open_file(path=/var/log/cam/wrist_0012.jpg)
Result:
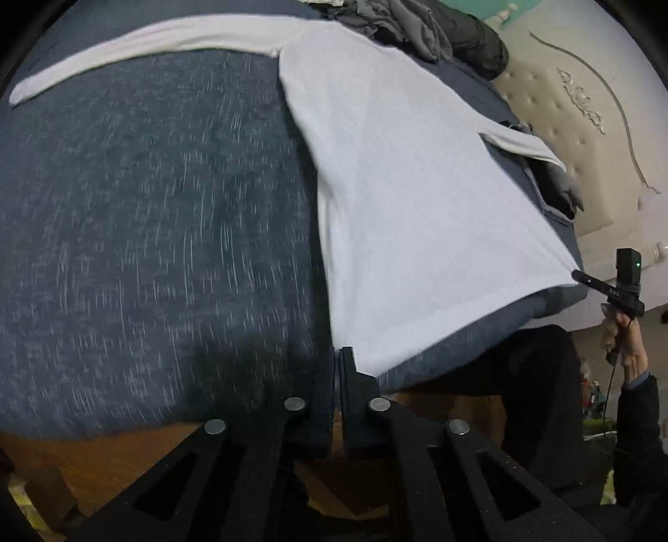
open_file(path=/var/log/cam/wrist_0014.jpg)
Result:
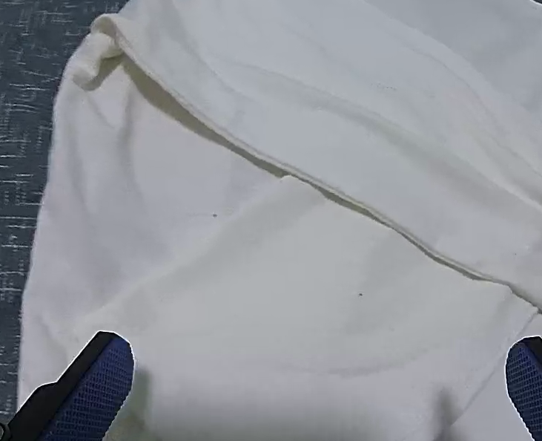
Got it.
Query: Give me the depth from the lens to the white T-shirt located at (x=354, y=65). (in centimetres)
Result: Its depth is about 21.6 centimeters.
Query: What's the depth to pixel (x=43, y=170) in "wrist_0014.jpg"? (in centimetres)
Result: About 15.7 centimeters.
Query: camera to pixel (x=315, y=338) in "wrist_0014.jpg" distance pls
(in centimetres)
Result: Maybe 14.4 centimeters.
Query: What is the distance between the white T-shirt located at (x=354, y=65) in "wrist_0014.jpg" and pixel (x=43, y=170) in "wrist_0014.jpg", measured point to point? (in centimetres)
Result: Close to 15.1 centimeters.
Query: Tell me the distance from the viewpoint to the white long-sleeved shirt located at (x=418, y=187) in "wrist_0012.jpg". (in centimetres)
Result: The camera is 26.8 centimeters from the white long-sleeved shirt located at (x=418, y=187) in "wrist_0012.jpg".
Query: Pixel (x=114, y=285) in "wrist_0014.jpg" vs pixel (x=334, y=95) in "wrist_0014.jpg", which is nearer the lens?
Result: Pretty sure it's pixel (x=114, y=285) in "wrist_0014.jpg".
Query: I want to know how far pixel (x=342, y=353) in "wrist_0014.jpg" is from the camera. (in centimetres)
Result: It's about 14.3 centimeters away.
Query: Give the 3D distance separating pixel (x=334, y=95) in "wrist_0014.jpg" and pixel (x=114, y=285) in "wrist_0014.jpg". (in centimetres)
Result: Straight line: 12.2 centimeters.
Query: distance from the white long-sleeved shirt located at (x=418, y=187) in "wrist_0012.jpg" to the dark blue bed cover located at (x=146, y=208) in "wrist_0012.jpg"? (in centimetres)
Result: 26.6 centimeters or so.
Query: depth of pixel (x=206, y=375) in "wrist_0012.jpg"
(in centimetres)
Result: Its depth is about 14.0 centimeters.
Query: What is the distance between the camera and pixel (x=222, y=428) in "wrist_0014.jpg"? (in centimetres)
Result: Estimated at 12.3 centimeters.
